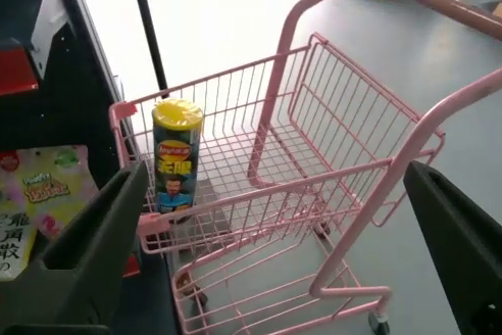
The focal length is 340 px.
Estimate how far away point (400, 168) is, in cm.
47.5
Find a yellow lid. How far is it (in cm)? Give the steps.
Position in the image: (176, 112)
Opposite edges: (153, 111), (202, 117)
Apparent span = √((202 − 153)² + (117 − 111)²) = 49 px
Physical span ≈ 6.5 cm
Distance from the camera = focal length × physical span / apparent span = 340 × 6.5 / 49 = 45.1 cm
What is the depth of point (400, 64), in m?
2.31
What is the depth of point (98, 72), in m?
0.68
